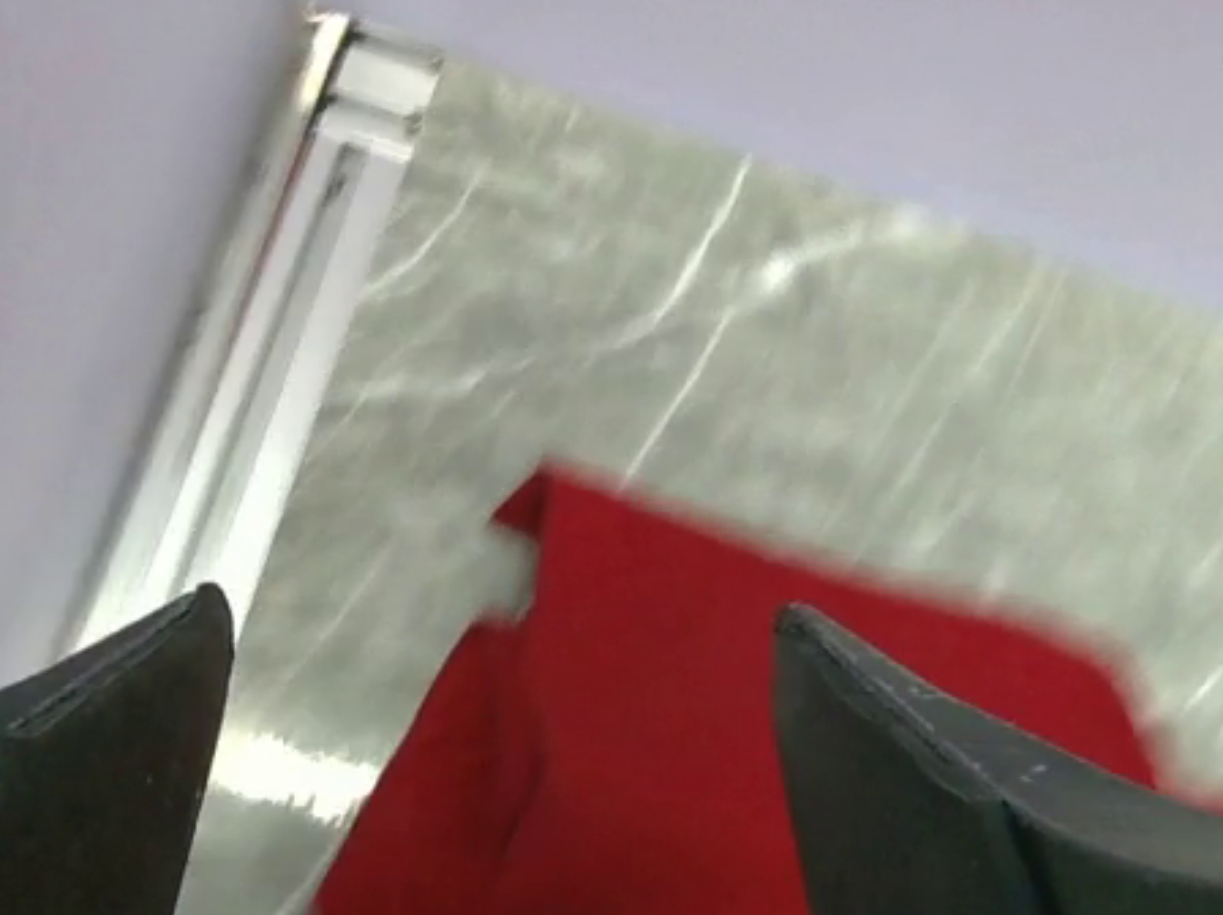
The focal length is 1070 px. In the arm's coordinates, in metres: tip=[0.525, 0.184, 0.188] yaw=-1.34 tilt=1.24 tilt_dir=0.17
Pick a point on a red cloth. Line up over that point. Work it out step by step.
Red cloth: at (559, 910)
Going straight down, the gripper lands at: (421, 753)
Gap right in the picture ≈ 0.040 m
Gap up in the picture ≈ -0.041 m
Picture right, in the arm's axes = (cos(yaw), sin(yaw)) = (cos(-1.34), sin(-1.34)) = (0.229, -0.973)
Picture up, in the arm's axes = (-sin(yaw), cos(yaw)) = (0.973, 0.229)
Move = gap right × picture right + gap up × picture up = 0.040 × (0.229, -0.973) + (-0.041) × (0.973, 0.229) = (-0.031, -0.048) m
Goal = tip + move = (0.525, 0.184) + (-0.031, -0.048) = (0.494, 0.136) m
Length of the move = √((-0.031)² + (-0.048)²) = 0.057 m
Lined up to begin with (within 0.02 m)? 0.057 ≥ 0.02, so no
